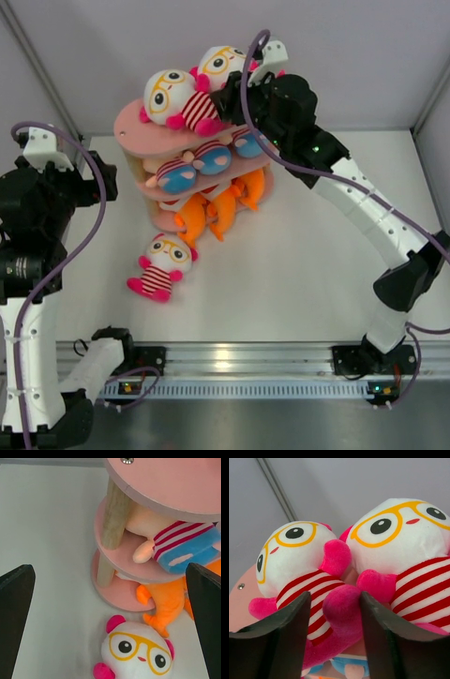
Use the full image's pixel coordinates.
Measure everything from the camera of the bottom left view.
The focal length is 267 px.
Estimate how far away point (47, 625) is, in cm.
51.4
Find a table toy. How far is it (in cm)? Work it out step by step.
Pixel: (135, 655)
Edges: (102, 657), (173, 657)
Size in the image = 173 − 102 = 71 px
Real size ≈ 12.5 cm
Distance from the camera = focal length × real size / size in the image = 267 × 12.5 / 71 = 47.0 cm
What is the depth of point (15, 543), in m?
0.597
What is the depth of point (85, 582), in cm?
56.4
